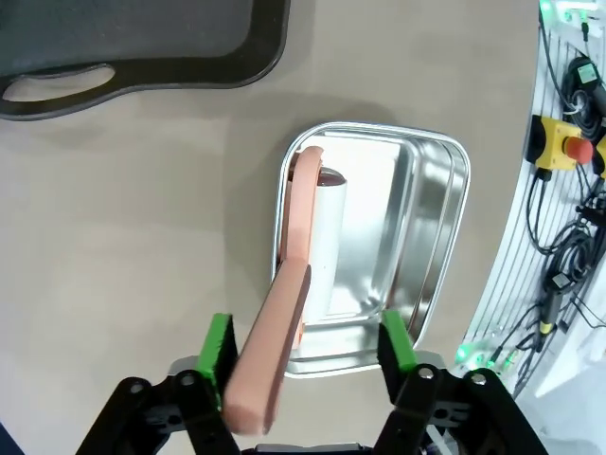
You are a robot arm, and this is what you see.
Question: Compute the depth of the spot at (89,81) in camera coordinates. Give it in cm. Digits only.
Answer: 18.1

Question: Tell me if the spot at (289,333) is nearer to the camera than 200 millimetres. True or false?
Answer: True

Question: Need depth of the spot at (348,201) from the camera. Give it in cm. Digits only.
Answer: 26.0

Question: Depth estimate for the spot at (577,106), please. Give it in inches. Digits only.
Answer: 16.7

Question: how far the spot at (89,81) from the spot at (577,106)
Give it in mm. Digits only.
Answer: 669

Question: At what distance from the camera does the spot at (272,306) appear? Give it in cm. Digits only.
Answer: 15.6

